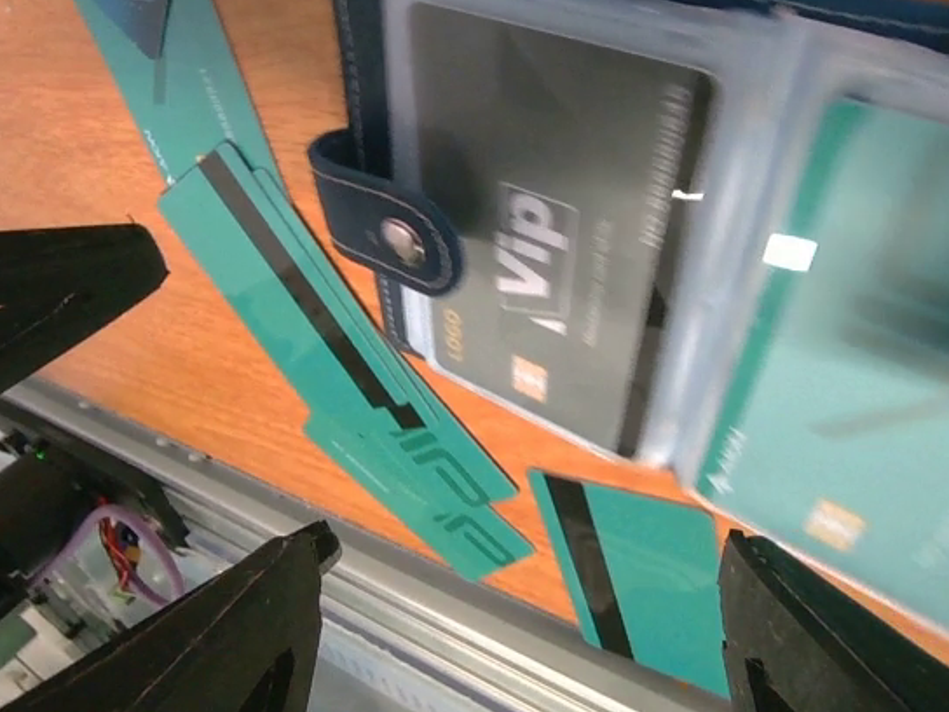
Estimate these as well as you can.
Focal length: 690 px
Which side of the gripper, left or right, faces away from the teal card at x=897, y=433 in the camera image?
A: right B: left
Answer:
B
If the wrist camera were aimed at the teal card at x=897, y=433, which way should it pan to aim at the dark grey card at x=552, y=136, left or right?
A: left B: right
Answer:
A
